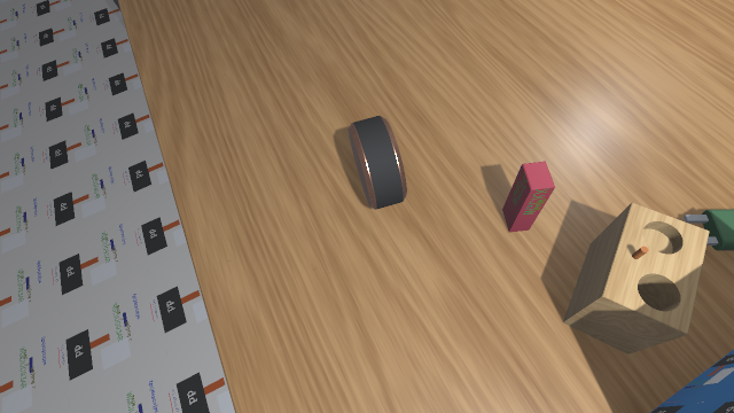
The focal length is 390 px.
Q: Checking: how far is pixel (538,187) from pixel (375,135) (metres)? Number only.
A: 0.138
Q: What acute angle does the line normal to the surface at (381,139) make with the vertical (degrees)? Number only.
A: 9
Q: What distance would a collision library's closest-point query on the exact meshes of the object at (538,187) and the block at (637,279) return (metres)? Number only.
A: 0.053
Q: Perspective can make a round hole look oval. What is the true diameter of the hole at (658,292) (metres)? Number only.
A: 0.026
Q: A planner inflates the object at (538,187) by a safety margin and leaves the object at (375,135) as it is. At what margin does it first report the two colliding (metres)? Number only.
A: 0.093
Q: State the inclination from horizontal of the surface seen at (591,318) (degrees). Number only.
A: 90
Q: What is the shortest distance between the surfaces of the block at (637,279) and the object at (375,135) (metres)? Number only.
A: 0.163
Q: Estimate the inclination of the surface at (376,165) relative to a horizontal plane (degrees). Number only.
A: 38
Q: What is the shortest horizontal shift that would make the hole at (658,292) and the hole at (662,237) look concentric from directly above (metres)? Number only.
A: 0.042
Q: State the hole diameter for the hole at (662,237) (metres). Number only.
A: 0.026
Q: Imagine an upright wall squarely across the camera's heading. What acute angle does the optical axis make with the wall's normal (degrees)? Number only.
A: 60
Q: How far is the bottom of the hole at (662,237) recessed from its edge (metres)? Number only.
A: 0.012
